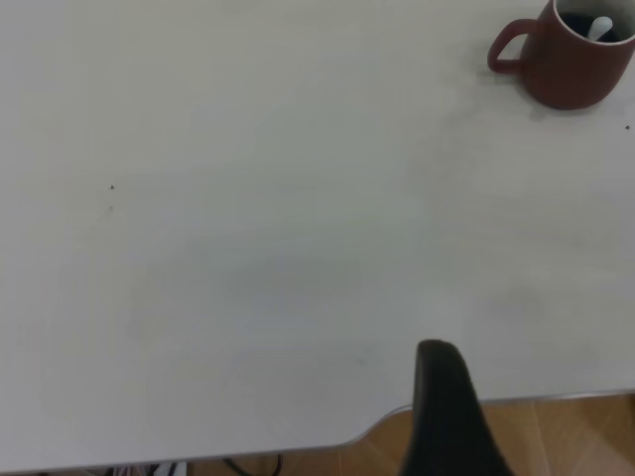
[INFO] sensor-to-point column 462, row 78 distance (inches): 24
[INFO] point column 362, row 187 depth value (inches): 21
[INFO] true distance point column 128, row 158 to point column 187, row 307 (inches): 6
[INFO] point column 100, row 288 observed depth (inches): 20
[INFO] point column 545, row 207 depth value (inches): 21
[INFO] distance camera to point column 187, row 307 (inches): 19
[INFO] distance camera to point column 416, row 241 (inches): 21
